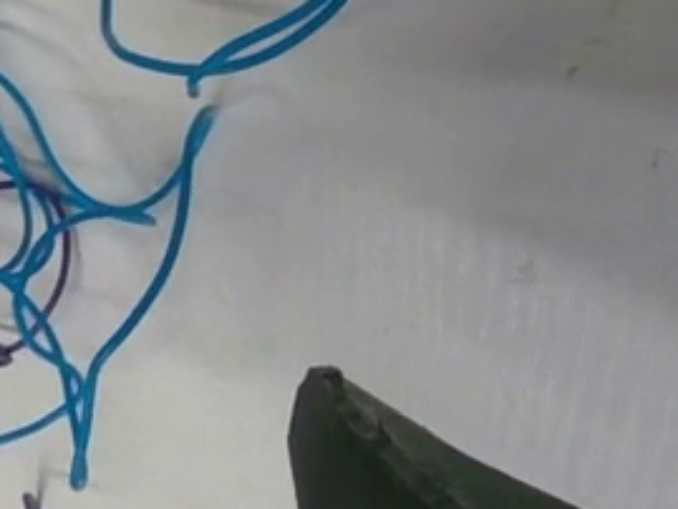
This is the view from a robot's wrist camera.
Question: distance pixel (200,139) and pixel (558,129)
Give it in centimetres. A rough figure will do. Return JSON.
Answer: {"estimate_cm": 7}

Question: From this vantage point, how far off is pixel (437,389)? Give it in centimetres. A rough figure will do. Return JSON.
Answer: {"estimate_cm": 20}

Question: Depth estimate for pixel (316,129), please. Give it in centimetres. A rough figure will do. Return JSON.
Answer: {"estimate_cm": 20}

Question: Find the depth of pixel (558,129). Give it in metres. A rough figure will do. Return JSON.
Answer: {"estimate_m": 0.18}

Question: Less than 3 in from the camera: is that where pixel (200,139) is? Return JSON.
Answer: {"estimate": false}

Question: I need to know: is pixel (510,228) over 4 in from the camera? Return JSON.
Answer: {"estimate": true}

